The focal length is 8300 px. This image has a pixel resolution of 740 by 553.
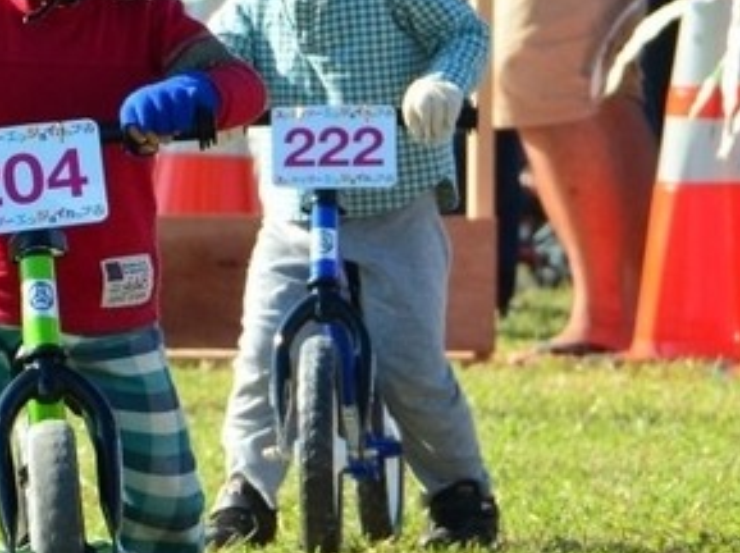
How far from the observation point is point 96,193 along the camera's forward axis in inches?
508

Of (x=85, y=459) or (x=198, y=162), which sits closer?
(x=85, y=459)

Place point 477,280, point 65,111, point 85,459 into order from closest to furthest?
1. point 65,111
2. point 85,459
3. point 477,280

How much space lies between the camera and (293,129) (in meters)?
16.8

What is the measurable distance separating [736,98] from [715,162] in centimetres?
52

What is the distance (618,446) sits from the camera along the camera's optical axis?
2050 centimetres

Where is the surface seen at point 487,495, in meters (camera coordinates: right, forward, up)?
(0.25, 17.38, -0.46)

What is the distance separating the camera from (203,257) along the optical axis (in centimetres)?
2458

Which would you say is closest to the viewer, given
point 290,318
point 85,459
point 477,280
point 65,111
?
point 65,111

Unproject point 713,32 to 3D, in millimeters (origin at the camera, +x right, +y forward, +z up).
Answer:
(1015, 24547, 723)

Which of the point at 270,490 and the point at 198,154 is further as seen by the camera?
the point at 198,154

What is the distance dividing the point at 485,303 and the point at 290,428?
7.22 m

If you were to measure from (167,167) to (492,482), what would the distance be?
8619 millimetres

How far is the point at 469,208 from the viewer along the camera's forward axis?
2458cm

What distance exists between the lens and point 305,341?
16813 mm

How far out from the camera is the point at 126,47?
533 inches

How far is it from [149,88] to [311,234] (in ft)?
14.9

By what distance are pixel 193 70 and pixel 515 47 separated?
1038cm

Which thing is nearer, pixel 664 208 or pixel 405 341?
pixel 405 341

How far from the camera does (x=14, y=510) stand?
43.3ft

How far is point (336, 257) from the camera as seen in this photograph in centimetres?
1706

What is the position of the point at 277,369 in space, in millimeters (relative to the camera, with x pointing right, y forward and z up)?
(-188, 16969, -191)

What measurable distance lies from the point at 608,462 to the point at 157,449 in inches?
253
